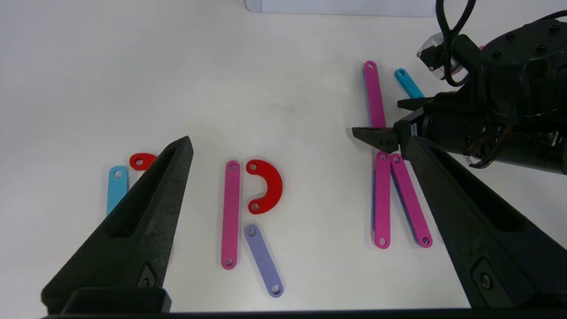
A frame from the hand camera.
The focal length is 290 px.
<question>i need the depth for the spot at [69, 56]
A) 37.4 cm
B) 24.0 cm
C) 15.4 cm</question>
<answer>A) 37.4 cm</answer>
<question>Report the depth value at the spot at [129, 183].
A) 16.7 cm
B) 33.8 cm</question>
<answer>B) 33.8 cm</answer>
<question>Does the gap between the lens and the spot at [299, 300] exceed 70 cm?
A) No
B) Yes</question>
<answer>A) No</answer>
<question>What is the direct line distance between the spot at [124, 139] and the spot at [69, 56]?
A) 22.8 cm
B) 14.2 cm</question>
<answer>B) 14.2 cm</answer>
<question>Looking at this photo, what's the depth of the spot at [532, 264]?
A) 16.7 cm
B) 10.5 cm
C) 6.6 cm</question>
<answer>C) 6.6 cm</answer>
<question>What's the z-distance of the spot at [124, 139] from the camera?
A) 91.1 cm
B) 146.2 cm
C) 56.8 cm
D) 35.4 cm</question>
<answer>D) 35.4 cm</answer>
